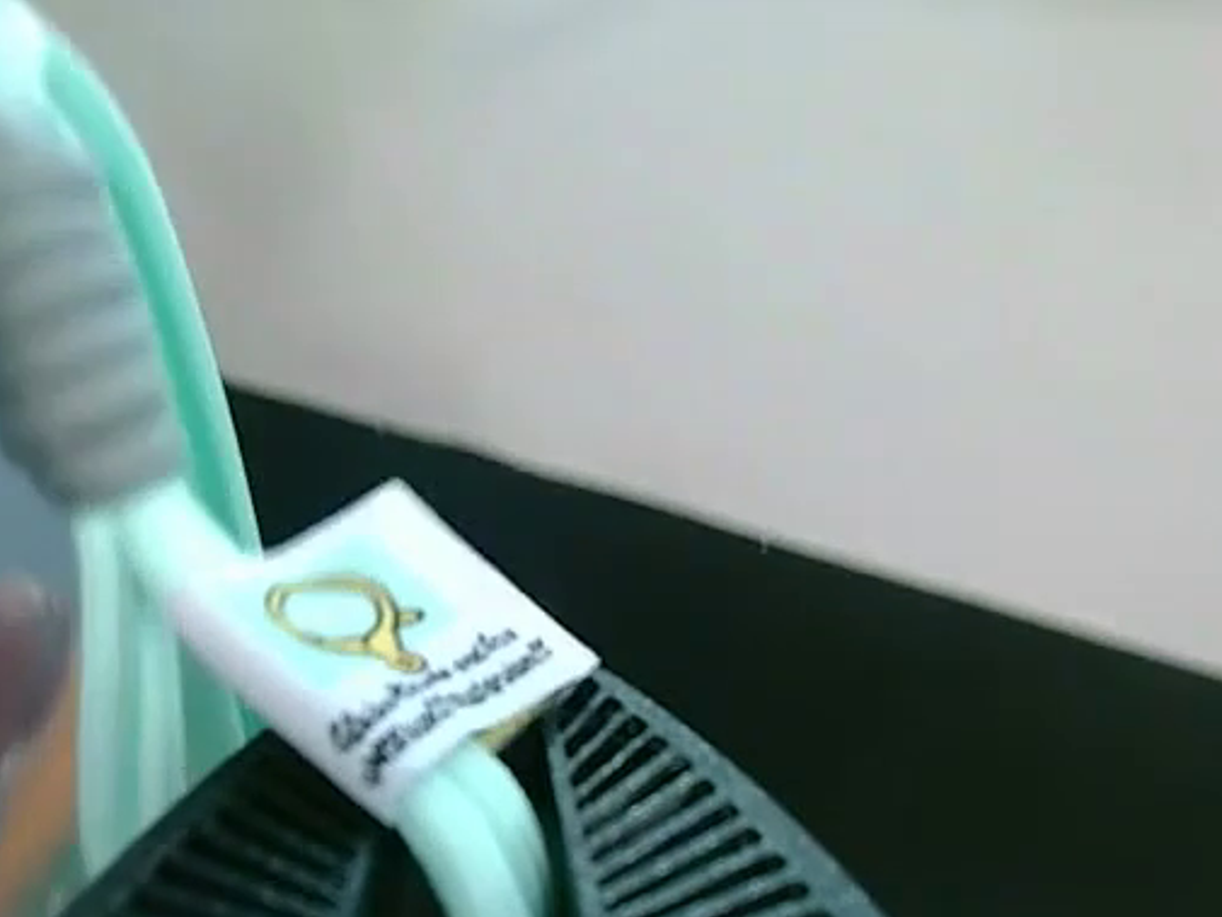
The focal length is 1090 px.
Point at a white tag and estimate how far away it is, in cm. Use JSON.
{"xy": [393, 647], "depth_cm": 10.8}
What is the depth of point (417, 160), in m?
0.40
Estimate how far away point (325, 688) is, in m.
0.10
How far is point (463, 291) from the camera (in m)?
0.42
